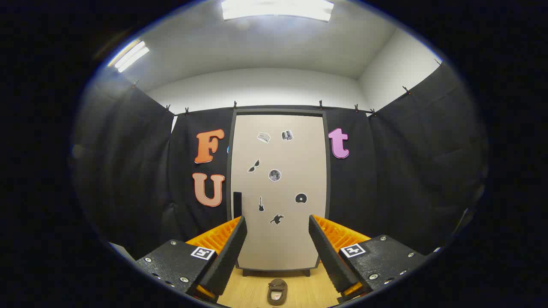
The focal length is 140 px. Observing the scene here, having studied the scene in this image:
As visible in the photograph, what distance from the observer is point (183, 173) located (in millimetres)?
1022

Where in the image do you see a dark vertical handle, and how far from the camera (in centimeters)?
(237, 204), 43.3 centimeters

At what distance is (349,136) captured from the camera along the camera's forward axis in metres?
1.10

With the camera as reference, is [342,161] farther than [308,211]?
Yes

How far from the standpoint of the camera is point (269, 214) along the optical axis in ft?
1.50

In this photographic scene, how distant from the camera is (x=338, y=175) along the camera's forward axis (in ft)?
3.39

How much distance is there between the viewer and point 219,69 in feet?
5.62

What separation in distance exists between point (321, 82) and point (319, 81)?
0.133ft

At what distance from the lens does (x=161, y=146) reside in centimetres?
95.0

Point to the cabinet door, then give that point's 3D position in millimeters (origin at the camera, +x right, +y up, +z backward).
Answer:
(280, 239), at (10, -340, -439)

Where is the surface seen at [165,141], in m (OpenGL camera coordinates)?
(-1.077, 0.200, -1.010)

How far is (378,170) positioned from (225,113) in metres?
1.47

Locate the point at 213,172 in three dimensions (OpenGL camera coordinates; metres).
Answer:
(-0.505, -0.113, -1.024)

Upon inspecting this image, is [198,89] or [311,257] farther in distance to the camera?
[198,89]

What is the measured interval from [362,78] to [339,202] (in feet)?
7.65

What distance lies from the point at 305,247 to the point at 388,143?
3.379 feet

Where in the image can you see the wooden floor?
[248, 295]

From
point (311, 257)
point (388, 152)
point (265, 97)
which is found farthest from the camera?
point (265, 97)

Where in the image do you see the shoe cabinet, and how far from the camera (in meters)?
[278, 188], 0.476 meters

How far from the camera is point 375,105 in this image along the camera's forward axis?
1.56m

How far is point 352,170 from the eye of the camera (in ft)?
3.40
